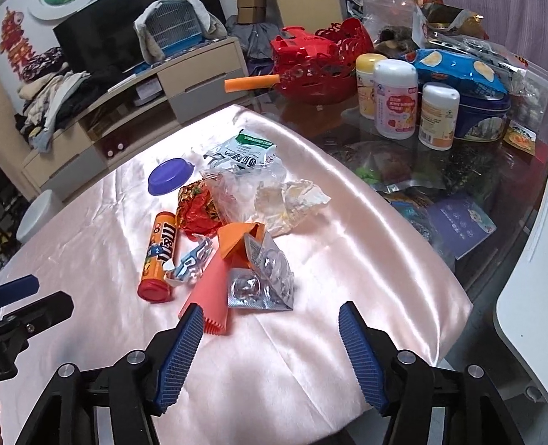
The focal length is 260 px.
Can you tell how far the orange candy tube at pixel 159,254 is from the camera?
0.224 m
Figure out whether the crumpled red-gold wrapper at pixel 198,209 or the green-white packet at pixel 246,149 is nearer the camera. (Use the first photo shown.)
the crumpled red-gold wrapper
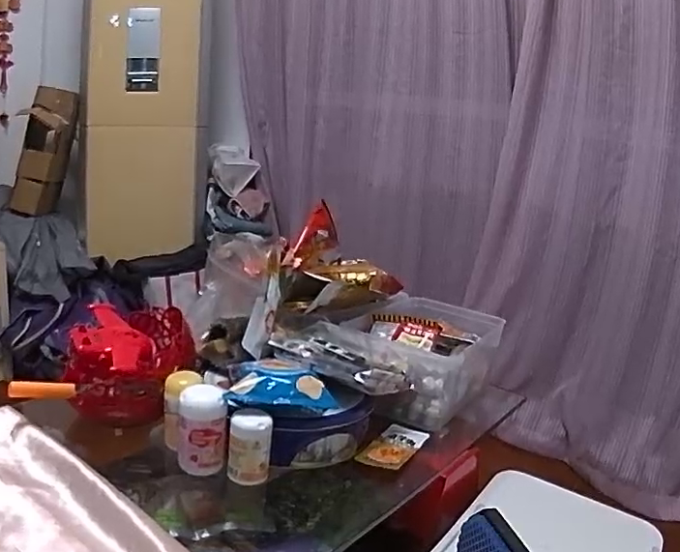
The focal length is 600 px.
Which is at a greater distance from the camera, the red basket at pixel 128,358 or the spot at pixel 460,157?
the spot at pixel 460,157
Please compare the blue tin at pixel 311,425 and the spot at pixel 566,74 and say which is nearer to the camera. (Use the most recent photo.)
the blue tin at pixel 311,425
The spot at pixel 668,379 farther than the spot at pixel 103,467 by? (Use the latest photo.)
0.783 m
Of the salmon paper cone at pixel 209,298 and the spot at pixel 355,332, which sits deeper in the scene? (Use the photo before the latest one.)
the salmon paper cone at pixel 209,298
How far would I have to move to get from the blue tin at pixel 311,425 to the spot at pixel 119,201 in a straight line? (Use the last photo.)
1.637 m
